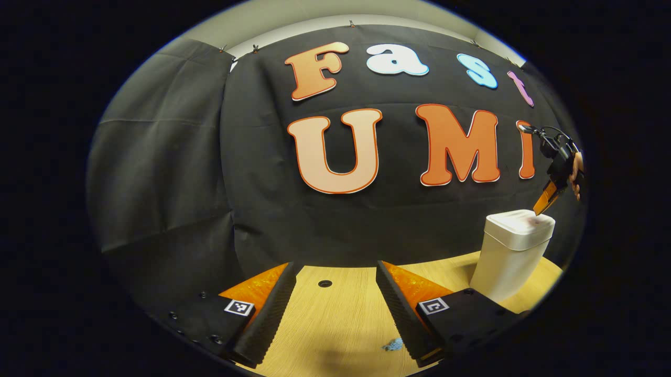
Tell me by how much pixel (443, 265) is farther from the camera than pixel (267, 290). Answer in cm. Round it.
About 34 centimeters further away.
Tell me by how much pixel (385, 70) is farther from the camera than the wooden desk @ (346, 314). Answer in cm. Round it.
About 13 centimeters further away.
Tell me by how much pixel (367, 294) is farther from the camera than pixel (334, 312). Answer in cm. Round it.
About 7 centimeters further away.
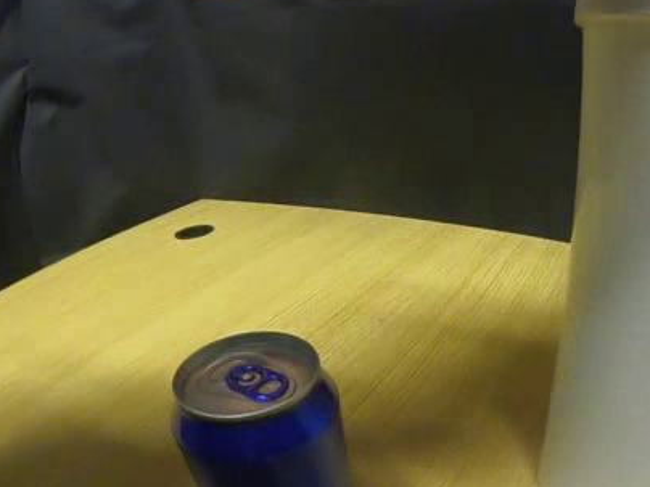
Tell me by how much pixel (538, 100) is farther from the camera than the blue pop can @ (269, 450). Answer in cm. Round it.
About 30 centimeters further away.
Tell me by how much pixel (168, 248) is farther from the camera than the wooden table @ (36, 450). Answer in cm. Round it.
About 32 centimeters further away.
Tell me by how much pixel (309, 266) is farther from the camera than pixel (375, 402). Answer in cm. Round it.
About 20 centimeters further away.
